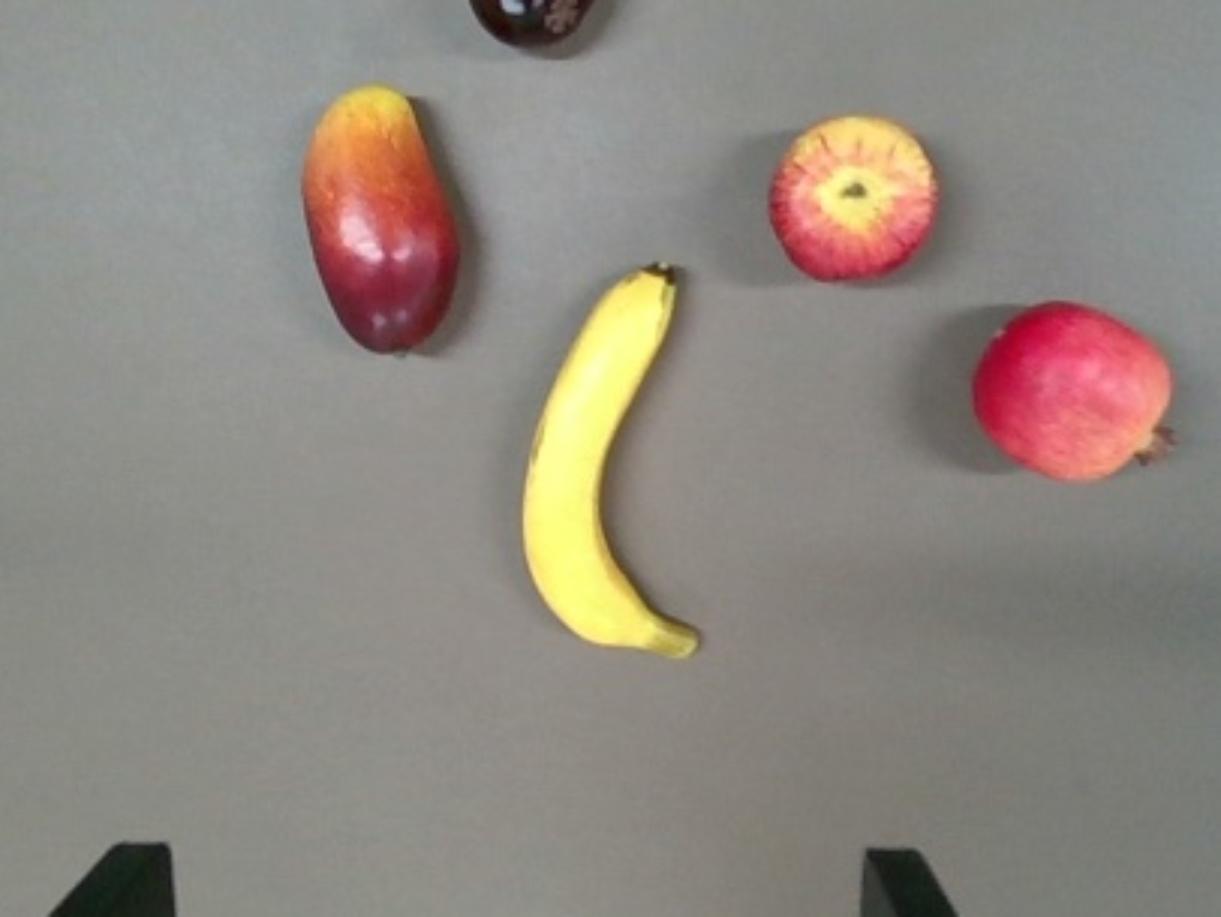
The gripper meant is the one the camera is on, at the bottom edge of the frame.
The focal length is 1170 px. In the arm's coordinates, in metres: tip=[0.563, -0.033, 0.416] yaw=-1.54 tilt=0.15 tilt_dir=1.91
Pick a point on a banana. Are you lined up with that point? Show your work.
Banana: at (575, 572)
Going straight down, the gripper lands at: (689, 478)
Gap right in the picture ≈ -0.052 m
Gap up in the picture ≈ -0.042 m
Picture right, in the arm's axes = (cos(yaw), sin(yaw)) = (cos(-1.54), sin(-1.54)) = (0.031, -1.000)
Picture up, in the arm's axes = (-sin(yaw), cos(yaw)) = (1.000, 0.031)
Move = gap right · picture right + gap up · picture up = -0.052 · (0.031, -1.000) + (-0.042) · (1.000, 0.031) = (-0.044, 0.051) m
Goal = tip + move = (0.563, -0.033) + (-0.044, 0.051) = (0.519, 0.018) m
Distance to move = √((-0.044)² + 0.051²) = 0.067 m
Lined up (within 0.02 m)? 0.067 ≥ 0.02, so no
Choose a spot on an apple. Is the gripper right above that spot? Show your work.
Apple: at (852, 196)
Going straight down, the gripper lands at: (689, 478)
Gap right in the picture ≈ 0.073 m
Gap up in the picture ≈ 0.129 m
Picture right, in the arm's axes = (cos(yaw), sin(yaw)) = (cos(-1.54), sin(-1.54)) = (0.031, -1.000)
Picture up, in the arm's axes = (-sin(yaw), cos(yaw)) = (1.000, 0.031)
Move = gap right · picture right + gap up · picture up = 0.073 · (0.031, -1.000) + 0.129 · (1.000, 0.031) = (0.131, -0.069) m
Goal = tip + move = (0.563, -0.033) + (0.131, -0.069) = (0.694, -0.102) m
Distance to move = √(0.131² + (-0.069)²) = 0.148 m
Lined up (within 0.02 m)? 0.148 ≥ 0.02, so no
